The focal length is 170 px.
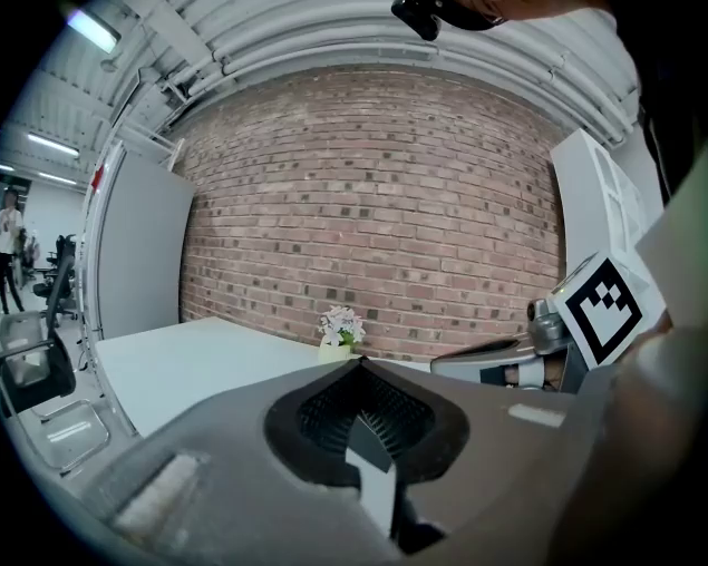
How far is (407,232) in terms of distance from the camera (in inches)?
24.80

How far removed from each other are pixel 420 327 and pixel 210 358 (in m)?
0.75

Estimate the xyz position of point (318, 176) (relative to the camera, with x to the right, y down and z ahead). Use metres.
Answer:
(-0.160, -0.475, 0.667)

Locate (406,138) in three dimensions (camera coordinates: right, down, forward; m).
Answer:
(0.242, -0.668, 0.614)

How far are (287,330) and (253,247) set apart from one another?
41.3cm

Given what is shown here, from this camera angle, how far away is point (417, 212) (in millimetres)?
622

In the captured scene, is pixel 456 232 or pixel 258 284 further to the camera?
pixel 258 284

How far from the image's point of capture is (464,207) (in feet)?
1.96

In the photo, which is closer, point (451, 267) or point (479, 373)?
point (479, 373)

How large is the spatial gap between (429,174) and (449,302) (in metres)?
0.55

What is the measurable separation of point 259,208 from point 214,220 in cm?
32.2

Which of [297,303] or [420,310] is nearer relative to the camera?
[420,310]

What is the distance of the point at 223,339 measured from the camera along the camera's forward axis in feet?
1.80

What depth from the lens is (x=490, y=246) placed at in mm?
588

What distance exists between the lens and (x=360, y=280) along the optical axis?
657 mm

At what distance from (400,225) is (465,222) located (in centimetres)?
27.9

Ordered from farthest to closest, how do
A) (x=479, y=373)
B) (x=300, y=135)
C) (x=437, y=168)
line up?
(x=300, y=135) → (x=437, y=168) → (x=479, y=373)

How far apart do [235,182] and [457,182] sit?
3.639 feet

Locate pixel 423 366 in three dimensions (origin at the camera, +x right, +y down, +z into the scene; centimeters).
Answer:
(27.2, 32.9, 59.9)

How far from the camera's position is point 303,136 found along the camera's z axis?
672mm

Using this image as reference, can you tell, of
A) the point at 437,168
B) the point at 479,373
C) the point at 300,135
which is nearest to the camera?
the point at 479,373

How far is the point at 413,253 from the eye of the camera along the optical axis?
24.80 inches

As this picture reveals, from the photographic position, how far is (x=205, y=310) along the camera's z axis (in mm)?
764
